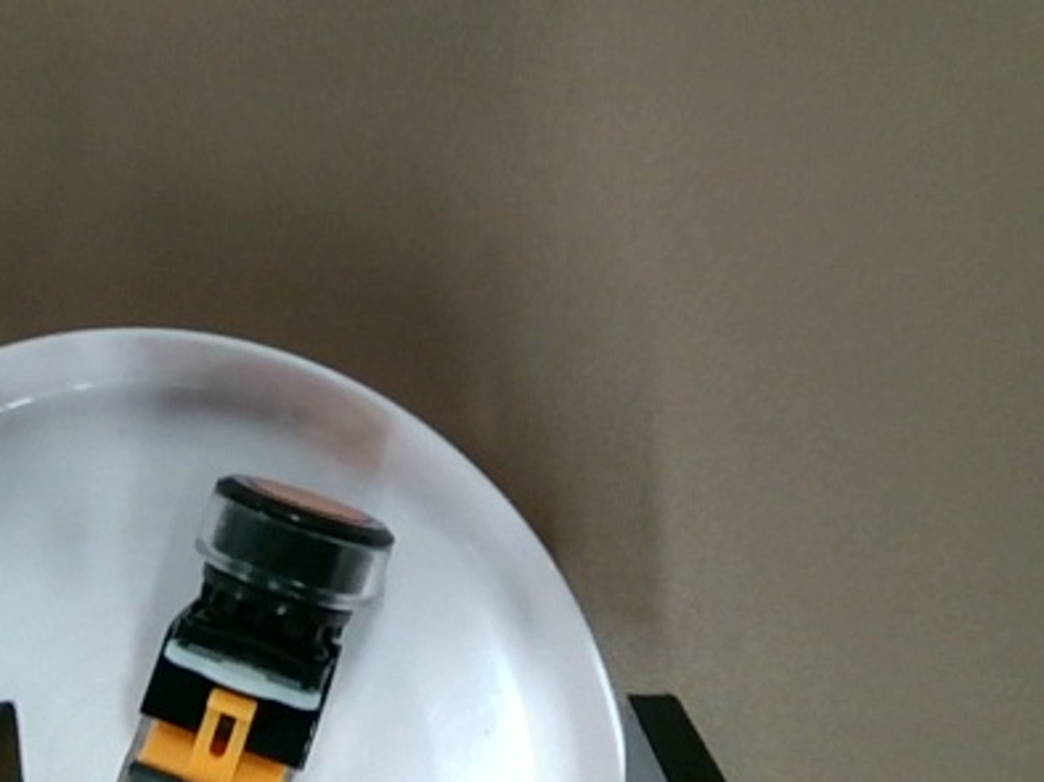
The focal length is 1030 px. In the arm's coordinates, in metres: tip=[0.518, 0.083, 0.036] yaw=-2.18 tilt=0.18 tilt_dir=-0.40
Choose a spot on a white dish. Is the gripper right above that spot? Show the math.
White dish: at (462, 499)
Spot straight below the gripper: (327, 703)
Error right in the image ~ 0.024 m
Error up in the image ~ 0.032 m
Image right, in the arm's axes = (cos(yaw), sin(yaw)) = (cos(-2.18), sin(-2.18)) = (-0.572, -0.820)
Image up, in the arm's axes = (-sin(yaw), cos(yaw)) = (0.820, -0.572)
Move = error right * image right + error up * image up = 0.024 * (-0.572, -0.820) + 0.032 * (0.820, -0.572) = (0.013, -0.038) m
New position = tip + move = (0.518, 0.083) + (0.013, -0.038) = (0.531, 0.045) m
Length of the move = sqrt(0.013**2 + (-0.038)**2) = 0.040 m
Lined up (within 0.02 m)? 0.040 >= 0.02, so no
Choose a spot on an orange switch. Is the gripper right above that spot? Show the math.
Orange switch: at (242, 709)
Spot straight below the gripper: (327, 703)
Error right in the image ~ -0.014 m
Error up in the image ~ 0.000 m
Image right, in the arm's axes = (cos(yaw), sin(yaw)) = (cos(-2.18), sin(-2.18)) = (-0.572, -0.820)
Image up, in the arm's axes = (-sin(yaw), cos(yaw)) = (0.820, -0.572)
Move = error right * image right + error up * image up = -0.014 * (-0.572, -0.820) + 0.000 * (0.820, -0.572) = (0.008, 0.011) m
New position = tip + move = (0.518, 0.083) + (0.008, 0.011) = (0.526, 0.094) m
Length of the move = sqrt(0.008**2 + 0.011**2) = 0.014 m
Lined up (within 0.02 m)? 0.014 < 0.02, so yes
